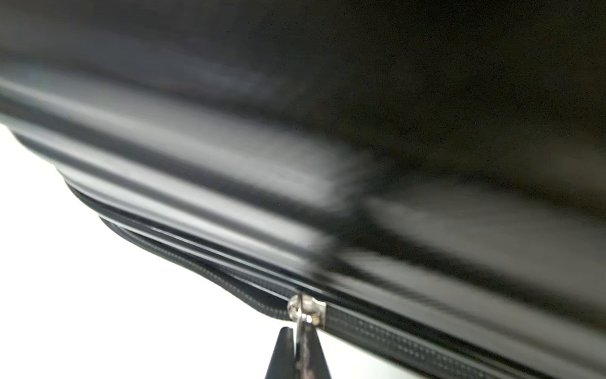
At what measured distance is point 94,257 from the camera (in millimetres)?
214

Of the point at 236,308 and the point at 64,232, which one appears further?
the point at 64,232

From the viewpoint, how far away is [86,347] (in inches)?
7.24

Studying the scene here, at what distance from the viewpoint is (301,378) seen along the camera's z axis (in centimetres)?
7.3

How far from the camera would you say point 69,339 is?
187 millimetres

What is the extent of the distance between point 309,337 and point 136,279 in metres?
0.18

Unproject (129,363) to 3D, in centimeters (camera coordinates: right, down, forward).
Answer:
(-12.0, 11.2, 18.0)

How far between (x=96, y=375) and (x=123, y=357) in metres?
0.02

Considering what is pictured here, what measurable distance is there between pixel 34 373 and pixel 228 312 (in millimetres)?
138

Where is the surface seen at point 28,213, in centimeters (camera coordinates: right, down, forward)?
(-25.3, 2.1, 23.4)

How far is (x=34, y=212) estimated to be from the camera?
0.23m

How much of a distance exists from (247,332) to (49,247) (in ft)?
0.61

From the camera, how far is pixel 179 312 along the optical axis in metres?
0.19

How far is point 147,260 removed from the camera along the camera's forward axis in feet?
0.70

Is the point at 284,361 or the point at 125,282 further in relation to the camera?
the point at 125,282

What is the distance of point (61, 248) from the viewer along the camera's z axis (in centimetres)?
21.8

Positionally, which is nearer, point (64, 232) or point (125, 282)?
point (125, 282)

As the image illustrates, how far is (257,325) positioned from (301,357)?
122 mm

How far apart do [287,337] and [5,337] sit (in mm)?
246

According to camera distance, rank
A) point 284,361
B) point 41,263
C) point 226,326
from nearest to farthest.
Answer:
1. point 284,361
2. point 226,326
3. point 41,263

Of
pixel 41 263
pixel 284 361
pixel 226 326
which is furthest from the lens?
pixel 41 263

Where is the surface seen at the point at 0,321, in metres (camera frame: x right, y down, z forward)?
(-0.231, 0.094, 0.193)

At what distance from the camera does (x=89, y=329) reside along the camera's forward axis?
189mm
